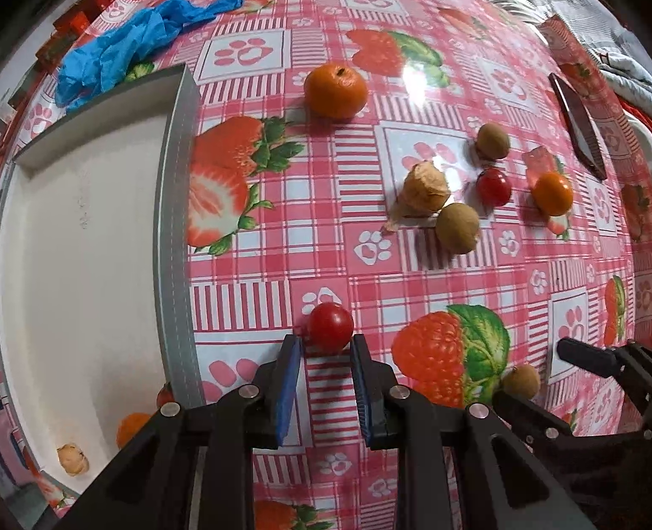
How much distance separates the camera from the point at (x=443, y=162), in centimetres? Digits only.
15.0
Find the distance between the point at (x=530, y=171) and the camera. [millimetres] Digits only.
157
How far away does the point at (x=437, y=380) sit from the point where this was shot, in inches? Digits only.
5.2
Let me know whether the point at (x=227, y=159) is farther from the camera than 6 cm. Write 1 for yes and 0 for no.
1
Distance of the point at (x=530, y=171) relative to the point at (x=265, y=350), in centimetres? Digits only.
23.9
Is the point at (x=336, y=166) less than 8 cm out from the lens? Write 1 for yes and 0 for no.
0
